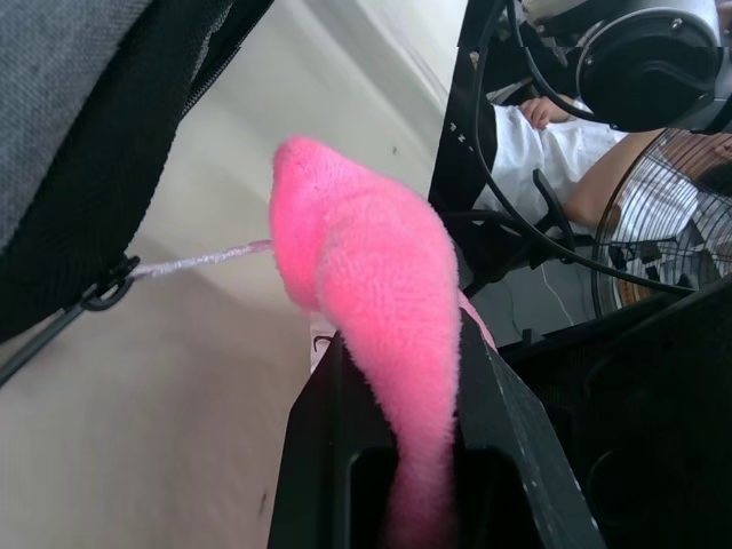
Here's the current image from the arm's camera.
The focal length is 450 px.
### Compare the depth of pixel x=665, y=208 and pixel x=276, y=523. Which is farther?
Pixel x=665, y=208

### Compare the depth of pixel x=305, y=284 and pixel x=593, y=162. Which is farther?
Pixel x=593, y=162

### Compare the depth of pixel x=243, y=336 and pixel x=20, y=85. Which is farther?
Pixel x=243, y=336

### In this picture, how far from the camera is pixel x=223, y=169? Answer in mm. Roughly is fine.
164 millimeters

